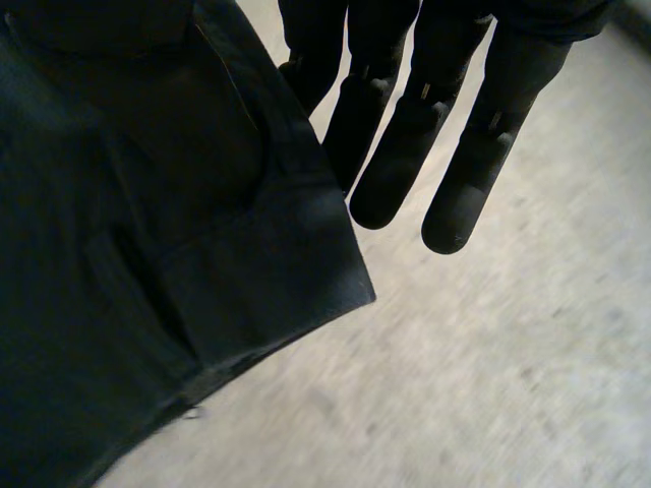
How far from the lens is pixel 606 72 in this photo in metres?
0.815

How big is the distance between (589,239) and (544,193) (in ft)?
0.330

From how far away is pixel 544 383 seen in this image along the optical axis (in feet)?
1.778

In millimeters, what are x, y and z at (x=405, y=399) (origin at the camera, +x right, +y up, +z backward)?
(108, -205, -517)

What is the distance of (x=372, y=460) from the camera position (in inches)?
19.08

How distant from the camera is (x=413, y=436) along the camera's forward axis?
49.9 centimetres

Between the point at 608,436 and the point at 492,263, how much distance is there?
26.6cm

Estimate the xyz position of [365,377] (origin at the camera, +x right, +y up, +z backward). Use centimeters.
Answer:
(5.7, -17.9, -52.4)

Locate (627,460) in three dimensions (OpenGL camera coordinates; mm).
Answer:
(393, -283, -512)

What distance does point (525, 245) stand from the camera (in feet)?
2.060

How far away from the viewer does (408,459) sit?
0.489 meters

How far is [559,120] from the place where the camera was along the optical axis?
2.451 ft

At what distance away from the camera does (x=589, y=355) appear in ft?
1.852

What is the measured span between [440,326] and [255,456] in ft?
0.966

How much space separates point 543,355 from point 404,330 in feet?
0.659

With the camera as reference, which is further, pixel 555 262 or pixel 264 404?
pixel 555 262

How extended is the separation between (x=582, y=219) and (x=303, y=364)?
1.690 feet

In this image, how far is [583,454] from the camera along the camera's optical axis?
50.9 cm

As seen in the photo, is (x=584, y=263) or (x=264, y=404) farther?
(x=584, y=263)

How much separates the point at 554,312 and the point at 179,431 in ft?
1.771

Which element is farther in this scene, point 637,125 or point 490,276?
point 637,125
